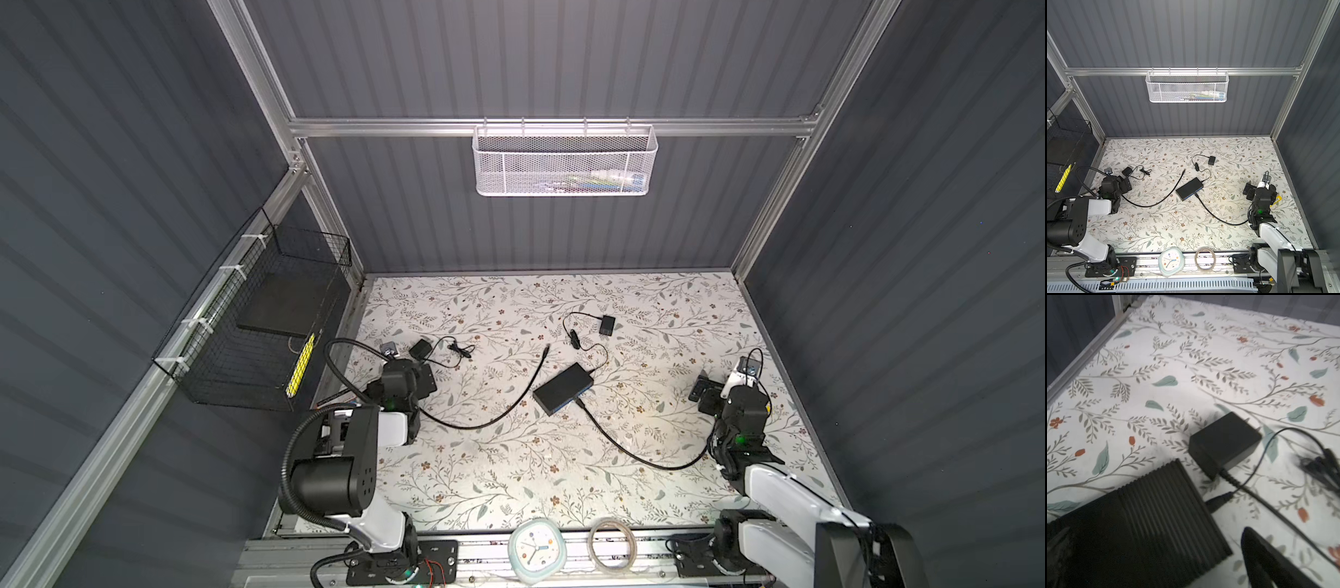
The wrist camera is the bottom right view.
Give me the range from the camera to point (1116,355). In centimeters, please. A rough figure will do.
around 22 centimeters
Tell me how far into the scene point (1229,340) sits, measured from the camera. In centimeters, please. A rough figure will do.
around 27 centimeters
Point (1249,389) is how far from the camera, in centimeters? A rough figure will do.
around 22 centimeters
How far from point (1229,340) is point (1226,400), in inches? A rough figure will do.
around 5 inches
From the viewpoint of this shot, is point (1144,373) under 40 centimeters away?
yes
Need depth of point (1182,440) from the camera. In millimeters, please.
around 170 millimeters
